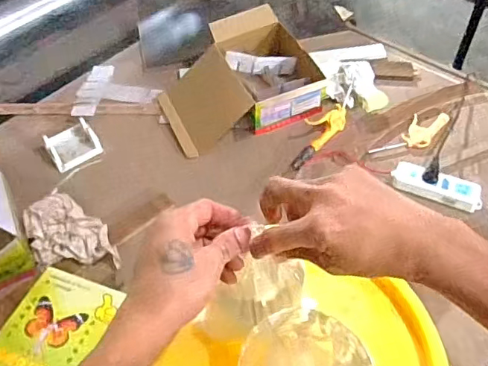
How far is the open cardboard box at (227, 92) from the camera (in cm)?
126.4
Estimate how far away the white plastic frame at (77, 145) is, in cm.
121.5
